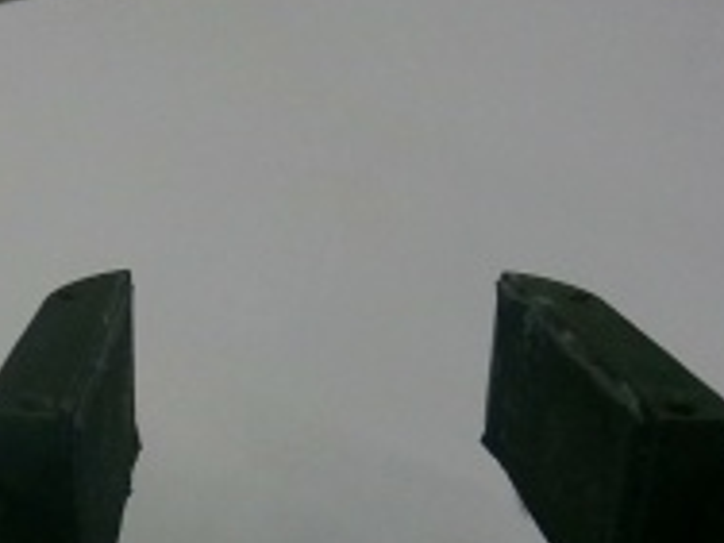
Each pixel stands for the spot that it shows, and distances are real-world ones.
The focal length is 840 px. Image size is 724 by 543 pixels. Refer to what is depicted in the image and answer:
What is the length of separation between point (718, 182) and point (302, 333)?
0.508 ft

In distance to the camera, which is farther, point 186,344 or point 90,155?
point 90,155

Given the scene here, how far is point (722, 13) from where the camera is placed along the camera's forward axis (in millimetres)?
376

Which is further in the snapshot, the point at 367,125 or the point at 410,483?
the point at 367,125

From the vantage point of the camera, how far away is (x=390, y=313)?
0.714 feet

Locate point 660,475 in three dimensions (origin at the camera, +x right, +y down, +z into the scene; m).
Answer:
(0.025, 0.017, 0.075)

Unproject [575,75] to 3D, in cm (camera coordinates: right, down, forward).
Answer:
(7.7, -7.2, 32.2)

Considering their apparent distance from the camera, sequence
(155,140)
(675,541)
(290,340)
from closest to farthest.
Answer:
(675,541) < (290,340) < (155,140)

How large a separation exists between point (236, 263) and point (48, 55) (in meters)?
0.119

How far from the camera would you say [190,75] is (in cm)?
28.3

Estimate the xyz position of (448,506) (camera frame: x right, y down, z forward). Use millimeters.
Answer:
(18, 50, 180)

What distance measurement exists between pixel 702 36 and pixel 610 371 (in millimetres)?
317

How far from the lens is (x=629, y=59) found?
336 mm

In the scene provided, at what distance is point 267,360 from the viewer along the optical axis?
7.87 inches

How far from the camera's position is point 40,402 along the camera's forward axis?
0.228ft

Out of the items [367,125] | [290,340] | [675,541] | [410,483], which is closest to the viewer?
[675,541]

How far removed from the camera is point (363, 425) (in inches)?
7.52

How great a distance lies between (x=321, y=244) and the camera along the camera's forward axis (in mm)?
232

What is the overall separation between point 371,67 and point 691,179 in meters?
0.111

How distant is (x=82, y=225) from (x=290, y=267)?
0.058m

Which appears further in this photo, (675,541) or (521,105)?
(521,105)

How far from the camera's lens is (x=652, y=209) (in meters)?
0.269
